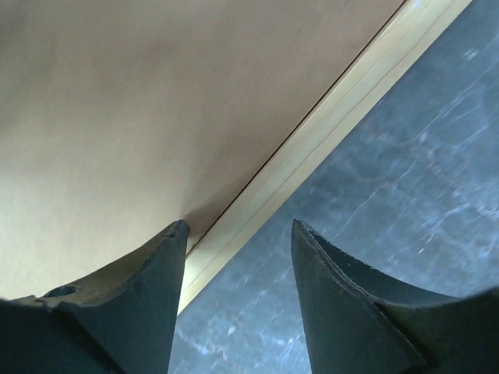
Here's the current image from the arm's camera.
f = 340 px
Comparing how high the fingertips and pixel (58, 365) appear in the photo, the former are higher.
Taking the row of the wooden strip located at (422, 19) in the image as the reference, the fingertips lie below it.
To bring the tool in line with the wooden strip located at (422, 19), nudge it right.
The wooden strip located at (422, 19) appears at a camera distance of 11.6 cm.
